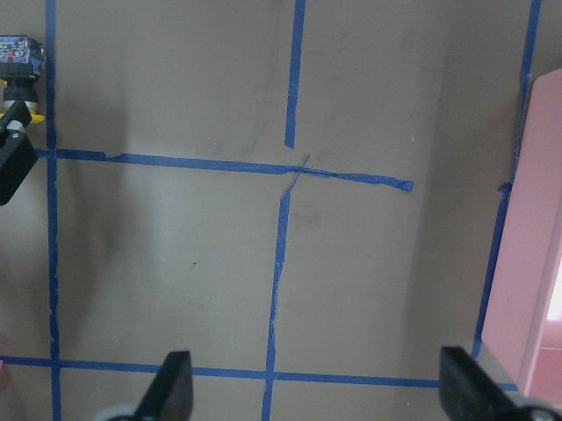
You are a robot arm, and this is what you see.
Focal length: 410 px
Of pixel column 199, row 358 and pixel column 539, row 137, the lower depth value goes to pixel column 539, row 137.
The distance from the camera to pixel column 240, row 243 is forty-four centimetres.
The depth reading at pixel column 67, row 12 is forty centimetres.
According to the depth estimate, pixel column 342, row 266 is forty-five centimetres from the camera.
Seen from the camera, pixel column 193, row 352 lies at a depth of forty-six centimetres.
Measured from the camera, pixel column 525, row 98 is forty-two centimetres away.
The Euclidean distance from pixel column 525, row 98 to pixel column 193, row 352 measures forty-five centimetres.
